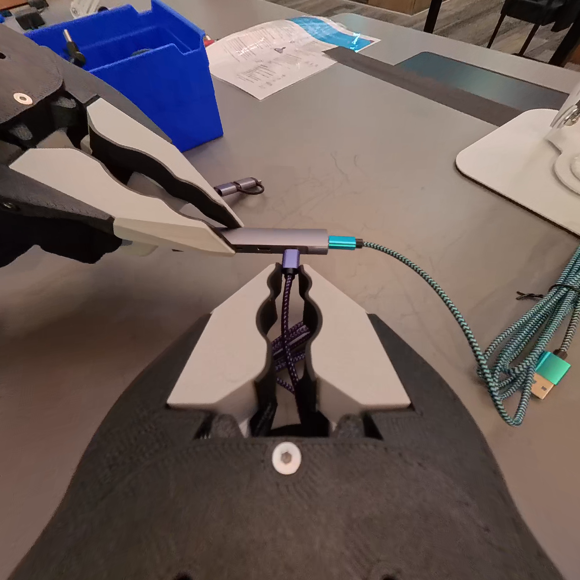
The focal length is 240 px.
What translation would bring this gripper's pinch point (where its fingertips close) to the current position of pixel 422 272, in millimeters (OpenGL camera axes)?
(87, -3, -9)

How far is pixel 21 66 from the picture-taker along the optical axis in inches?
4.55

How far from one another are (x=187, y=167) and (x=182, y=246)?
0.053 meters

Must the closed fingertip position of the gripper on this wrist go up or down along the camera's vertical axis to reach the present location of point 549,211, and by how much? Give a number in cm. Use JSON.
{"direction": "up", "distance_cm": 5.6}

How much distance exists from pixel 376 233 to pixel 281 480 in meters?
0.226

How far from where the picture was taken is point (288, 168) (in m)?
0.296

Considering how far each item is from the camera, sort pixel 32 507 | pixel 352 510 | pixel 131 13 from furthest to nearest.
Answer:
pixel 131 13, pixel 32 507, pixel 352 510

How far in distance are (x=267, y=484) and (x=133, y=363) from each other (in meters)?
0.191

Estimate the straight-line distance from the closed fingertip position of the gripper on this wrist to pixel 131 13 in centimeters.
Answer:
47.4

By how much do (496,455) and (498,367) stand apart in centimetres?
5.1

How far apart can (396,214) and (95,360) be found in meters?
0.300

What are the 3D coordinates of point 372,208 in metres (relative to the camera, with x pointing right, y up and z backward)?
(0.085, 0.084, -0.251)

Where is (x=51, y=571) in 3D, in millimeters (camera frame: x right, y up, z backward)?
(-36, -43, -37)

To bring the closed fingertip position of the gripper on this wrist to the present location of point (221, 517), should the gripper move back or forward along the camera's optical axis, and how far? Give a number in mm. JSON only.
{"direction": "back", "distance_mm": 111}

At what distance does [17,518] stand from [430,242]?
1.172 ft

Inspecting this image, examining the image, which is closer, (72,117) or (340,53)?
(72,117)

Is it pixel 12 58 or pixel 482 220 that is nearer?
pixel 12 58

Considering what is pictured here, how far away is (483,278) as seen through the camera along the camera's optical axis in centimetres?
20.1

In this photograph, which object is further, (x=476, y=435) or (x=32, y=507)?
(x=32, y=507)

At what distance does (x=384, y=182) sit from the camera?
0.268m

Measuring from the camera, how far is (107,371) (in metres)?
0.192

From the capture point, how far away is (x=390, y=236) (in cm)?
23.1

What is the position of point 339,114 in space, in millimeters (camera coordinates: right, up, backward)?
(70, 247, -343)

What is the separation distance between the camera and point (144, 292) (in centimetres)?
22.6

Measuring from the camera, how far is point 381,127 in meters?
0.318

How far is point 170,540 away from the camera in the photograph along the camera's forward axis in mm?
39

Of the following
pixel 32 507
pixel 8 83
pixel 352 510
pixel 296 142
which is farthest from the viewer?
pixel 296 142
